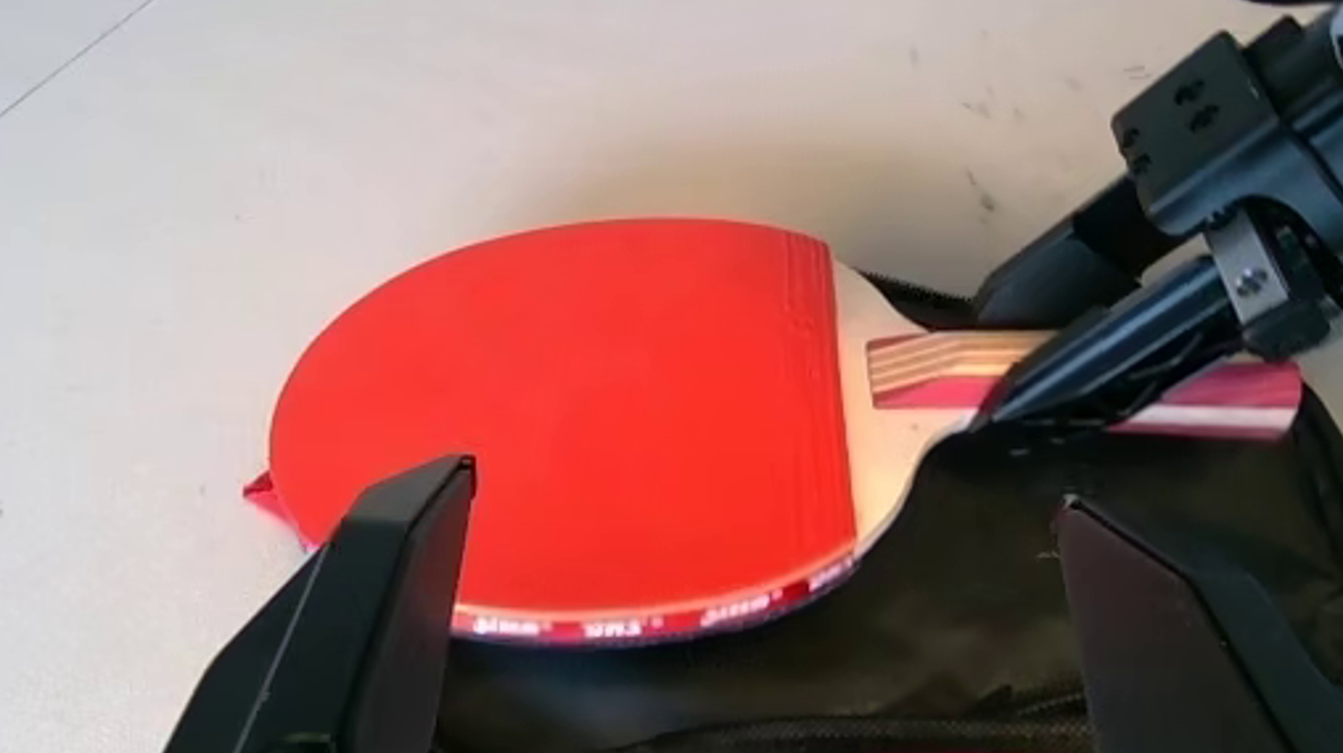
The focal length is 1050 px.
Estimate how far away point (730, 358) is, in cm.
27.8
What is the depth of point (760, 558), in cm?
23.8
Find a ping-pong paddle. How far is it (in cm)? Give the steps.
Pixel: (693, 410)
Edges: (271, 452), (975, 408)
Apparent span = √((975 - 271)² + (452 - 408)²) = 705 px
True span ≈ 17.9 cm
Depth = focal length × true span / apparent span = 1050 × 17.9 / 705 = 26.7 cm
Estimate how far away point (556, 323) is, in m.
0.287
